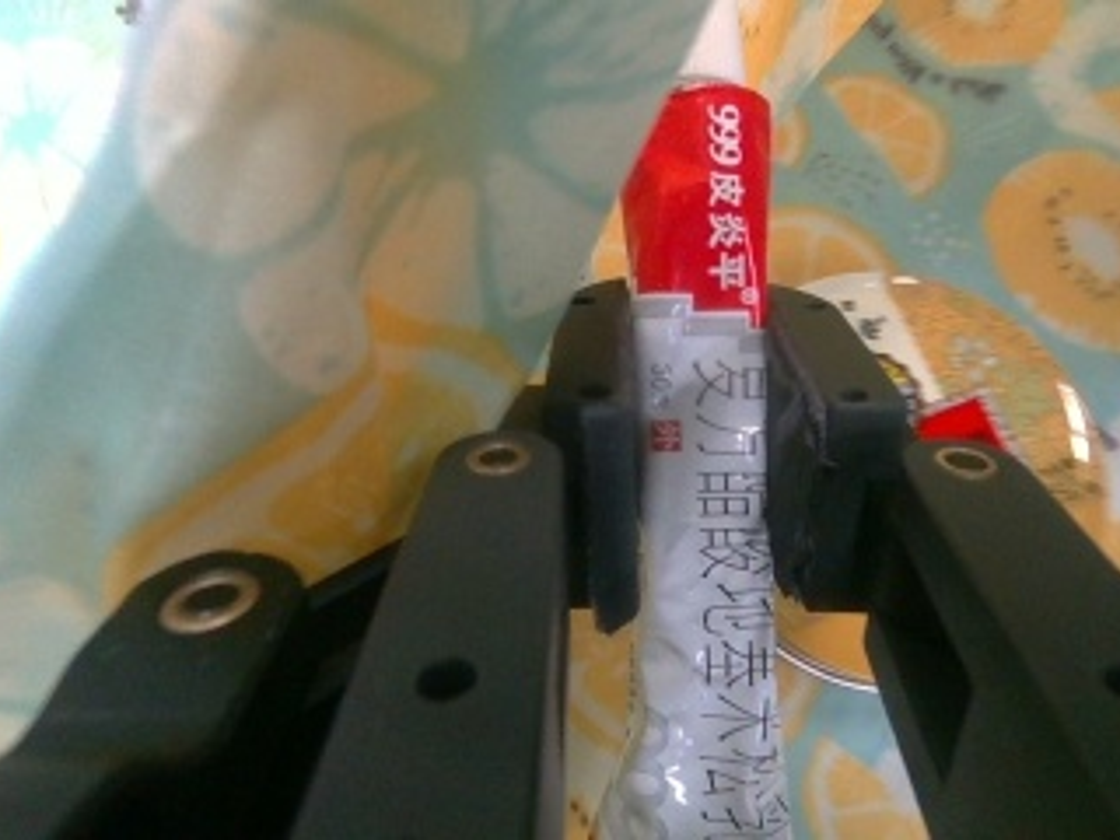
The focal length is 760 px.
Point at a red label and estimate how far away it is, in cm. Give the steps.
Pixel: (694, 197)
Edges: (693, 304), (699, 90)
Size in pixels = sqrt((699 - 693)**2 + (304 - 90)**2) = 214 px
Actual size ~ 2.5 cm
Distance from the camera = focal length * actual size / size in pixels = 760 * 2.5 / 214 = 8.9 cm
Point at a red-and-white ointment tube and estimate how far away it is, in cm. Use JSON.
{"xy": [698, 778], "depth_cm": 8.6}
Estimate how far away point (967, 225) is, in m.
0.165
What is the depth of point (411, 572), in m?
0.063
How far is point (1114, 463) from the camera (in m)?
0.150
